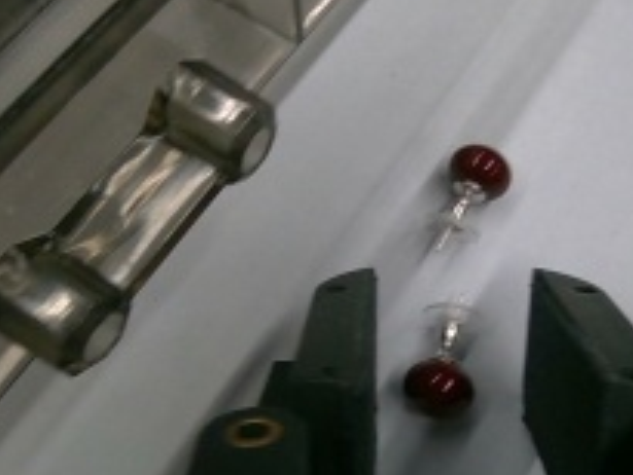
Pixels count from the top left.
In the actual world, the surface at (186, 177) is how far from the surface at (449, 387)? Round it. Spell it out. five centimetres
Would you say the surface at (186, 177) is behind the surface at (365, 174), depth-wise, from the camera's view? no
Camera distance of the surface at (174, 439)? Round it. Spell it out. eleven centimetres
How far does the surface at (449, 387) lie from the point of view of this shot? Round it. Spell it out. ten centimetres
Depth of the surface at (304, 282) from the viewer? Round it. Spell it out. twelve centimetres
